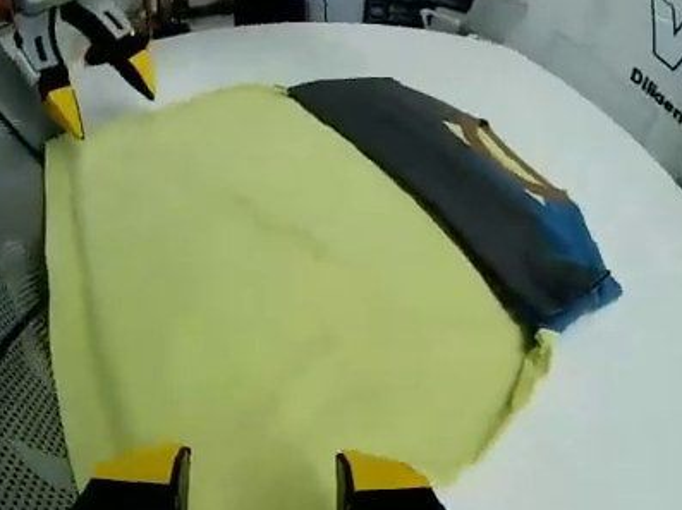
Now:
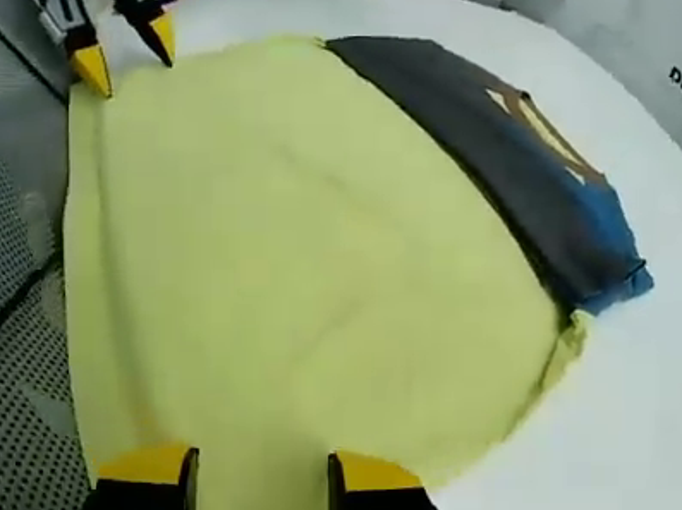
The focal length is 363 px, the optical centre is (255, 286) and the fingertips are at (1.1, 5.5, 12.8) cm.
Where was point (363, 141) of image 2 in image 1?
[323, 188]
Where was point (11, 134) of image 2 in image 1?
out of view
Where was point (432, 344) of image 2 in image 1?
[398, 377]
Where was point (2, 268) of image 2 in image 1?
out of view
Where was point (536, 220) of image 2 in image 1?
[496, 247]
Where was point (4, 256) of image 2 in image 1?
out of view
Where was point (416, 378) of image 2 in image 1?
[385, 410]
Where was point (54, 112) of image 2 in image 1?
[29, 163]
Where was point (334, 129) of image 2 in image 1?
[295, 178]
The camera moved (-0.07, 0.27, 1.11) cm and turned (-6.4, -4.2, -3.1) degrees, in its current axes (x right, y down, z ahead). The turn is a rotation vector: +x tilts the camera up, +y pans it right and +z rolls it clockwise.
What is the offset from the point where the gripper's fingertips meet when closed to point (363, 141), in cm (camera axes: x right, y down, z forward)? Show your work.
Same point in image 1: (323, 188)
Lens distortion: too large to triangulate
Depth ≈ 20.9 cm
Right of the camera ≈ 6.8 cm
Down from the camera ≈ -9.2 cm
From the fingertips = (right, down, depth) - fingertips = (6.8, -9.2, 20.9) - (1.1, 5.5, 12.8) = (5.7, -14.7, 8.1) cm
Between the fingers? no
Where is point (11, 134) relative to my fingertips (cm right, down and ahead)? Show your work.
Same point in image 1: out of view, so can't triangulate
Depth ≈ 17.2 cm
Right of the camera ≈ -15.1 cm
Down from the camera ≈ -9.4 cm
From the fingertips = (right, down, depth) - fingertips = (-15.1, -9.4, 17.2) - (1.1, 5.5, 12.8) = (-16.2, -14.9, 4.4) cm
Between the fingers? no
